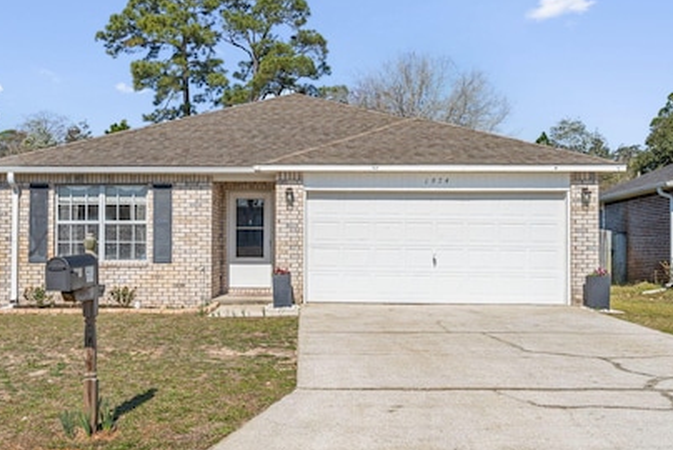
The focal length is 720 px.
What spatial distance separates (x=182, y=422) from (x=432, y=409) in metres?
2.09

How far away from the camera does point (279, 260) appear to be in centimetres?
1312

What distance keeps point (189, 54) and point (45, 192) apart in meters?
24.6

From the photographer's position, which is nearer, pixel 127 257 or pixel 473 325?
pixel 473 325

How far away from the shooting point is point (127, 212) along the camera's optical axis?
533 inches

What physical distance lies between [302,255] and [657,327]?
591cm

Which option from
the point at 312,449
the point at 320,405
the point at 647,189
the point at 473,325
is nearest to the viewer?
the point at 312,449

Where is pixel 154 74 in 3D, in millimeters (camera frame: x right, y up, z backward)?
(-9148, 7559, -35555)

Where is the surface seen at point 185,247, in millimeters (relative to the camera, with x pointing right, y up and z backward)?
(-2860, -425, -13460)

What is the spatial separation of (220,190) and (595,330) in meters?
7.57

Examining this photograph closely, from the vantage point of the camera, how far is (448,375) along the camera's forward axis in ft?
24.0

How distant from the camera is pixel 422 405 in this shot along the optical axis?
6.20 meters

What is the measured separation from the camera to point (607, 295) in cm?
1271

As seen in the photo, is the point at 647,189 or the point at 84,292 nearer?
the point at 84,292

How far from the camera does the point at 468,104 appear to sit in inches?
1514

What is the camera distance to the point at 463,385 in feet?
22.6

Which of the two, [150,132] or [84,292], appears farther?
[150,132]

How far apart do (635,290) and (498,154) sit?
710 centimetres

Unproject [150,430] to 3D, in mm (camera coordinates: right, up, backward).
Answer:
(-1401, -1550, -5331)

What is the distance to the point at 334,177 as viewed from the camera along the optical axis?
1327 centimetres

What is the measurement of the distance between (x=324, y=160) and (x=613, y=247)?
13.4 m

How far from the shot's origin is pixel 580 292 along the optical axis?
13230 mm

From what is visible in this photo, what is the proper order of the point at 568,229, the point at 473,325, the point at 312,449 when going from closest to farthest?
1. the point at 312,449
2. the point at 473,325
3. the point at 568,229
